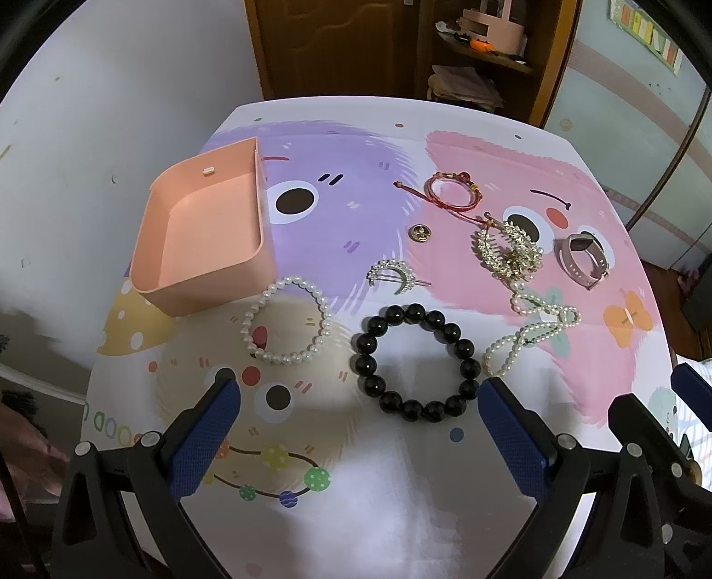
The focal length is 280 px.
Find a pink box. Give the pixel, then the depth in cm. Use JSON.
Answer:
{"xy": [205, 236], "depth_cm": 25.9}

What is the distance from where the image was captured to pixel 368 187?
29.1 cm

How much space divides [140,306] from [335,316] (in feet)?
0.65

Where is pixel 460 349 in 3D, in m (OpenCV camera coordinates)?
(0.075, 0.042, 0.191)

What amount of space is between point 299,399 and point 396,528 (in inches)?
4.58

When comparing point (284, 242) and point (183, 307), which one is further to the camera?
point (284, 242)

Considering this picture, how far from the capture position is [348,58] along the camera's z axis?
1126mm

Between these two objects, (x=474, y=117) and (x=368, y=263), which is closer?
(x=368, y=263)

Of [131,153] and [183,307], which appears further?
[131,153]

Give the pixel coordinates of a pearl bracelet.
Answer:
(287, 320)

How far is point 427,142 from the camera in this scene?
0.34 m

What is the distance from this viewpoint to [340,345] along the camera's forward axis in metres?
0.20

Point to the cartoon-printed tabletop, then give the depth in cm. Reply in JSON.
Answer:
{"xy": [403, 494], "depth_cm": 15.1}

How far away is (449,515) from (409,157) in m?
0.37

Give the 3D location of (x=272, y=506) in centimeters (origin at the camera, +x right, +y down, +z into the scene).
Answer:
(-5.7, 14.7, 14.5)

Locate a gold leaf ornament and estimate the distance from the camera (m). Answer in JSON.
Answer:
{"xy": [509, 250], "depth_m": 0.249}

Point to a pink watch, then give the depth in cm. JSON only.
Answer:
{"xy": [582, 259], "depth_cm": 24.7}

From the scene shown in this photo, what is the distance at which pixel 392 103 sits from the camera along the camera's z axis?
0.41m

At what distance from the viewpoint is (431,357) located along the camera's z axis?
0.20m

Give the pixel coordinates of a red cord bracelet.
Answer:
[454,193]

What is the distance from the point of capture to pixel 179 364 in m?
0.20

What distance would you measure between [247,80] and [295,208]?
1.41 metres

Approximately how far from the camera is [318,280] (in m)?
0.23
